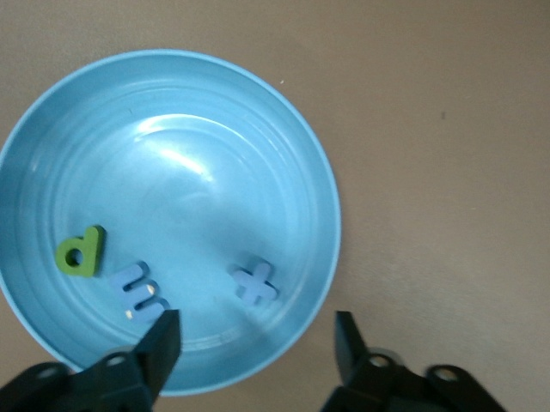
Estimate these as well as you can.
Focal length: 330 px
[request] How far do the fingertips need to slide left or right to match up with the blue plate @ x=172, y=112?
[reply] left 5.5 centimetres
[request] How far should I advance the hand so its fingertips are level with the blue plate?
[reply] roughly 5.0 centimetres
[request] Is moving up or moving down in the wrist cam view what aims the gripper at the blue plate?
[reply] up
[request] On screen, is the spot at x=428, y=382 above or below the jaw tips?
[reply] below
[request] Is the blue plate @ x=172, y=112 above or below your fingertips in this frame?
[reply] above
